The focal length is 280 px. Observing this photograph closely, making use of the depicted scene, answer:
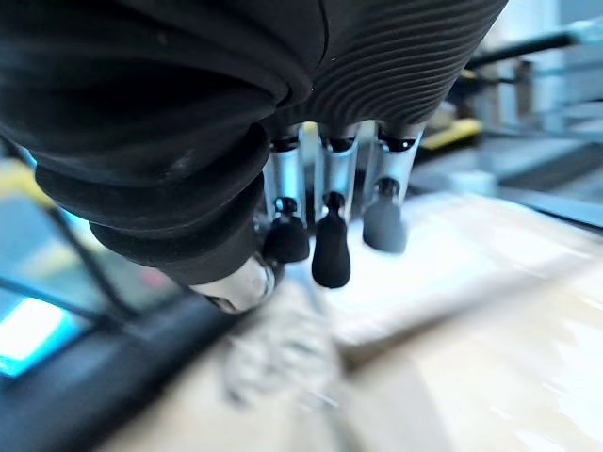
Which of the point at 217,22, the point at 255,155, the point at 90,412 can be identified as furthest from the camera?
the point at 90,412

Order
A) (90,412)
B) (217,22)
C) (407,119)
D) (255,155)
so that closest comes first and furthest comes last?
(217,22) → (255,155) → (407,119) → (90,412)

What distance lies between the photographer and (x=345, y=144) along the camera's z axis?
118 mm

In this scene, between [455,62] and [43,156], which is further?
[455,62]

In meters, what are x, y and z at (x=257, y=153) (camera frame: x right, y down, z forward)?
(-0.008, -0.019, 0.065)

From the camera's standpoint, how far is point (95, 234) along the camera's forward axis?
0.062 m

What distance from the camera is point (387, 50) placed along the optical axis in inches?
2.40

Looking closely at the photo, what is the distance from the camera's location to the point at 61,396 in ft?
0.748

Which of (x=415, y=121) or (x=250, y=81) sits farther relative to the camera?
(x=415, y=121)

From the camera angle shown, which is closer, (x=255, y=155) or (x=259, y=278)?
(x=255, y=155)

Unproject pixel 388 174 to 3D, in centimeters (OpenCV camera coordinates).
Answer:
(3.9, -2.6, 11.8)

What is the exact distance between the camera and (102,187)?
0.161ft

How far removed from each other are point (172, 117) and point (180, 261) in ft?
0.128

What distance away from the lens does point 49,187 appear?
0.159ft

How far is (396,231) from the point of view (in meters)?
0.126

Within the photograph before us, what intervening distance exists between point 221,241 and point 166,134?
36 millimetres

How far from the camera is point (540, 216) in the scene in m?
0.251

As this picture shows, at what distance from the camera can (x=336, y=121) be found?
9.6 cm

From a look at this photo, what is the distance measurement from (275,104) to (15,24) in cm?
4.1

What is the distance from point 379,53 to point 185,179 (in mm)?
50

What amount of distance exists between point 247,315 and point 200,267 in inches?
7.07

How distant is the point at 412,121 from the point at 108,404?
263mm

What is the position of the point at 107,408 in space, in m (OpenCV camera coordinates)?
(-0.135, 0.125, 0.204)
